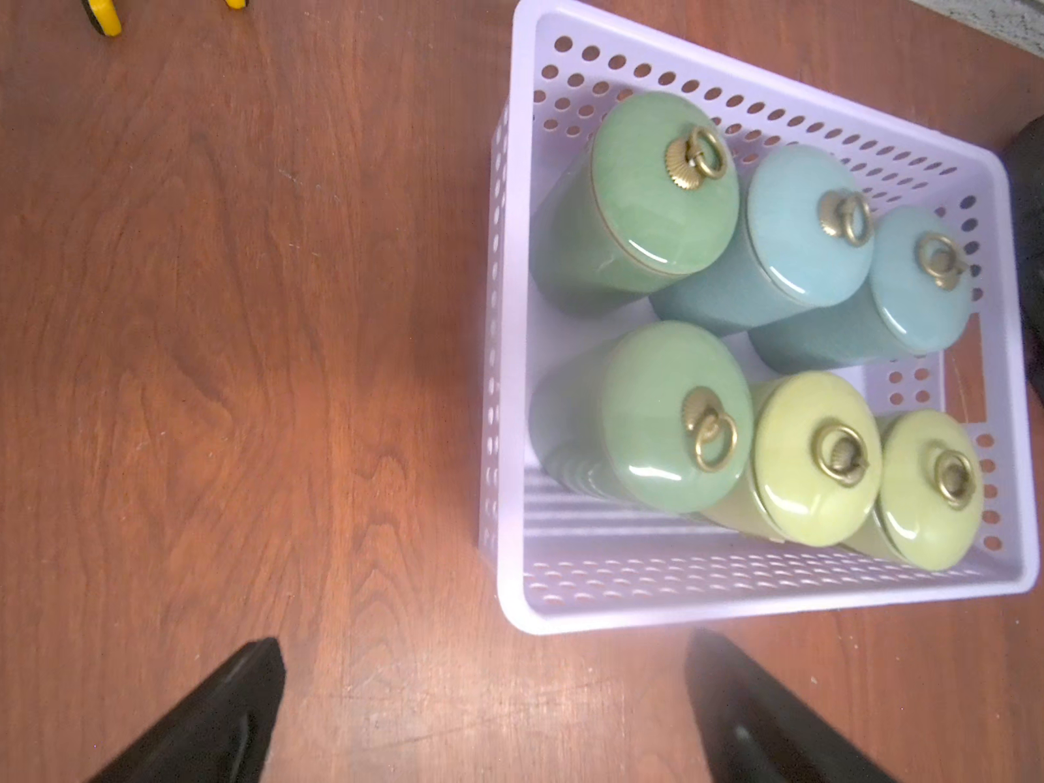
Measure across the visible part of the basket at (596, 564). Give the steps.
Real size ~ 25.7 cm
Edge pixels: (719, 54), (764, 614)
Size in the image = sqrt((764 - 719)**2 + (614 - 54)**2) = 562 px
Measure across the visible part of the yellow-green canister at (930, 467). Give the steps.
Real size ~ 7.7 cm
Edge pixels: (904, 563), (945, 414)
Size in the image = sqrt((945 - 904)**2 + (563 - 414)**2) = 155 px
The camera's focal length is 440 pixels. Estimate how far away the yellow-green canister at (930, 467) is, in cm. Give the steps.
Depth = focal length * real size / size in the image = 440 * 7.7 / 155 = 21.9 cm
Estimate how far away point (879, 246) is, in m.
0.235
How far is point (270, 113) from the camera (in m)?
0.235
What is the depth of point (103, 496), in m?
0.200
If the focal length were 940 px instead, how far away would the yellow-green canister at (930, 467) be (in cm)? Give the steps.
Depth = focal length * real size / size in the image = 940 * 7.7 / 155 = 46.7 cm
